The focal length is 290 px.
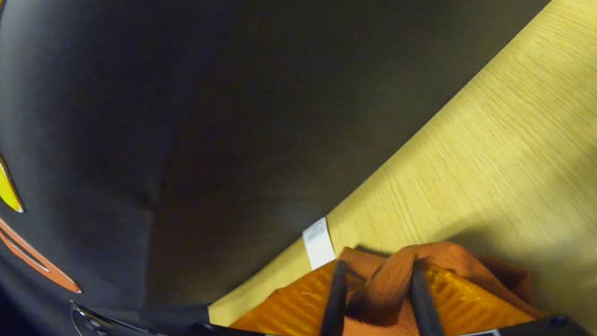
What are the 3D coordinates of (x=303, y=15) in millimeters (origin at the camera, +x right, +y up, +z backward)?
(-2, 89, -131)

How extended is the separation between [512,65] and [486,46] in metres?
0.039

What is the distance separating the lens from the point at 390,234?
264 millimetres

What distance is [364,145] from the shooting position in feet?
0.807

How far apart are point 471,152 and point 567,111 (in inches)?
3.68

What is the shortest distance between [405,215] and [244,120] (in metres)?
0.176

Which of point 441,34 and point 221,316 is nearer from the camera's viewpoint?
point 441,34

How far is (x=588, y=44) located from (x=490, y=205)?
0.184 metres

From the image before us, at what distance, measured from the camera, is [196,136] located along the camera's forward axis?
0.182m

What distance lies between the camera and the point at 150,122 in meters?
0.161

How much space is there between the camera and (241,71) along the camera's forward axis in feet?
0.498

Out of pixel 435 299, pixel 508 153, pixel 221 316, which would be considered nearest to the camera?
pixel 435 299

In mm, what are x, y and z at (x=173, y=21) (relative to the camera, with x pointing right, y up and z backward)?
(-67, 77, -115)

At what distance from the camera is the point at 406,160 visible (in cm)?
27.7

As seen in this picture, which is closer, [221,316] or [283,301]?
[283,301]

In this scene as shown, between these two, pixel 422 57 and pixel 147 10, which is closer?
pixel 147 10

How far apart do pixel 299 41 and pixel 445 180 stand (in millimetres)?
180

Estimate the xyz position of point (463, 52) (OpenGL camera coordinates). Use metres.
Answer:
(0.126, 0.103, -0.180)

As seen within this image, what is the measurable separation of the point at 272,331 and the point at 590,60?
11.25 inches

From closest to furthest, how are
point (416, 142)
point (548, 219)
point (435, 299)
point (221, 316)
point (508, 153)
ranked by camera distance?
point (435, 299), point (548, 219), point (508, 153), point (416, 142), point (221, 316)

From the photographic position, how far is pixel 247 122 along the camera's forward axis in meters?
0.185

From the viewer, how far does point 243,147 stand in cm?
20.3

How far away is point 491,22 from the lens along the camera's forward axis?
157 mm
